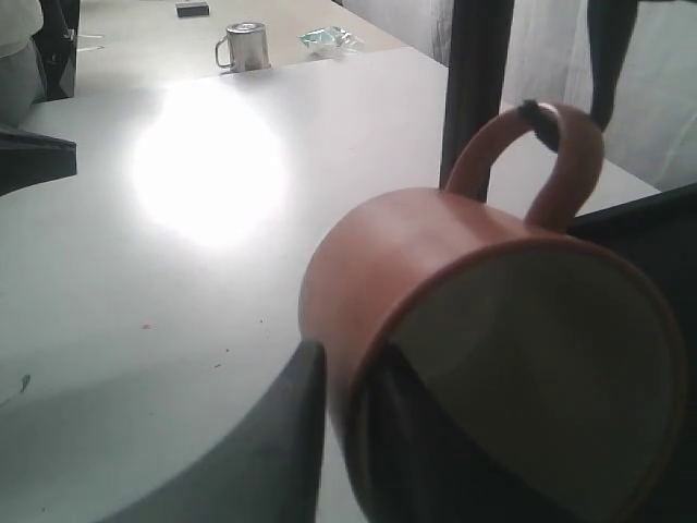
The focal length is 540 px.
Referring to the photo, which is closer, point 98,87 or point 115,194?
point 115,194

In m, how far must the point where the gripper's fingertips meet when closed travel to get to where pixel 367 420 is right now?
0.017

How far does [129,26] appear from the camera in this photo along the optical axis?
1.288 metres

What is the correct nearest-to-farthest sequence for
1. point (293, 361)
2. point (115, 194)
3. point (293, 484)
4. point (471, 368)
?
1. point (293, 484)
2. point (293, 361)
3. point (471, 368)
4. point (115, 194)

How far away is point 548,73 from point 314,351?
854 millimetres

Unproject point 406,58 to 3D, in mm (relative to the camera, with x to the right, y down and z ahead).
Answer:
(112, -339, 1014)

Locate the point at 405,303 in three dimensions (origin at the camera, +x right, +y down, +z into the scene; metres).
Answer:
(0.011, 0.012, 0.100)

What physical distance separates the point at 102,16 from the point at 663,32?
50.14 inches

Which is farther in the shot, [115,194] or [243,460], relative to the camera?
[115,194]

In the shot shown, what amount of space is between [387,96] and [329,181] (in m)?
0.275

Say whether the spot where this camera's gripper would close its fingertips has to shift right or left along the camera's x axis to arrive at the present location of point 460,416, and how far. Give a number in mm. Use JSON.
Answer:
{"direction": "right", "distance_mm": 34}

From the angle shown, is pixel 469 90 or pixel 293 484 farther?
pixel 469 90

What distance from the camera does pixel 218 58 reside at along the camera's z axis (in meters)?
1.064

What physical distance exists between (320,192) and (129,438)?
343 mm

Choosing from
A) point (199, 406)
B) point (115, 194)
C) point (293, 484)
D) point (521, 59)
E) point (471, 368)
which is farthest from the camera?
point (521, 59)

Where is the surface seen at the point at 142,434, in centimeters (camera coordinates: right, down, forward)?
(-14.6, 13.9, 38.5)

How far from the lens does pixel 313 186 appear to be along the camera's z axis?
0.646 metres

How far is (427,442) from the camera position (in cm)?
7.8

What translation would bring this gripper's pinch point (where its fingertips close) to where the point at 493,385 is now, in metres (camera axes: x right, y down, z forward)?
(0.044, 0.012, 0.040)

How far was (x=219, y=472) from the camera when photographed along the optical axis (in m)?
0.068

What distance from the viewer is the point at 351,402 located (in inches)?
4.04

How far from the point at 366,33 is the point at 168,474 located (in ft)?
3.349

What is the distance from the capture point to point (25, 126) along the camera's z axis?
0.837 m

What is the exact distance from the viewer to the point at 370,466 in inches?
4.06

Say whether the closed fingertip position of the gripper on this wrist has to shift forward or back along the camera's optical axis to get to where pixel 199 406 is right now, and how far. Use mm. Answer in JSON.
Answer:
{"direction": "forward", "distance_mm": 281}

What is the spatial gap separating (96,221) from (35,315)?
149 millimetres

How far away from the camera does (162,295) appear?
500mm
